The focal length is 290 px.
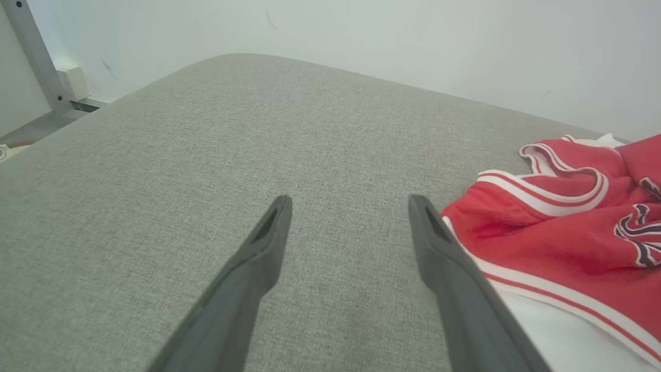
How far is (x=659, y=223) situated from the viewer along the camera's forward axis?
184 mm

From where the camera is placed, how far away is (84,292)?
6.25 inches

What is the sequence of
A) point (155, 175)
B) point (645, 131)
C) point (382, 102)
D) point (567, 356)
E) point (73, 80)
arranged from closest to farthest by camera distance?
point (567, 356) < point (155, 175) < point (382, 102) < point (645, 131) < point (73, 80)

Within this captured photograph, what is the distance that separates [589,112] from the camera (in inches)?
21.28

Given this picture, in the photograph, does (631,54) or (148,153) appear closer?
(148,153)

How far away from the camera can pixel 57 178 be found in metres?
0.220

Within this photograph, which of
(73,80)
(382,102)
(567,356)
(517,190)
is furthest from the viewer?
(73,80)

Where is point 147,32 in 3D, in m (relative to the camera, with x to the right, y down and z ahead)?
(-0.427, -0.360, 0.682)

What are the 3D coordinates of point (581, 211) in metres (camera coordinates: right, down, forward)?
(0.186, 0.019, 0.195)

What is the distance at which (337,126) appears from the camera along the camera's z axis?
290mm

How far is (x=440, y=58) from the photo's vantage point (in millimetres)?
563

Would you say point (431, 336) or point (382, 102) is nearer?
point (431, 336)

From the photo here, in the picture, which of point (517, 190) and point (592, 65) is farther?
point (592, 65)

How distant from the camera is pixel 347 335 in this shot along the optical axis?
0.152 meters

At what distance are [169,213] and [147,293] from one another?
5.7 centimetres

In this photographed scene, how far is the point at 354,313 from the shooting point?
160 mm

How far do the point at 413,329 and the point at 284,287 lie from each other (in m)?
0.078

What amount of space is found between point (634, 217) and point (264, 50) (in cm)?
67.0

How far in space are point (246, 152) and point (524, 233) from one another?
0.727 feet

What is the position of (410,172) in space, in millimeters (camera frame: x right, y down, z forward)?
(70, -12, 245)

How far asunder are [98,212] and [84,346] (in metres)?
0.091

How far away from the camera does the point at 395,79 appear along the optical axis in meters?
0.606

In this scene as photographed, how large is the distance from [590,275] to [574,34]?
53.7cm
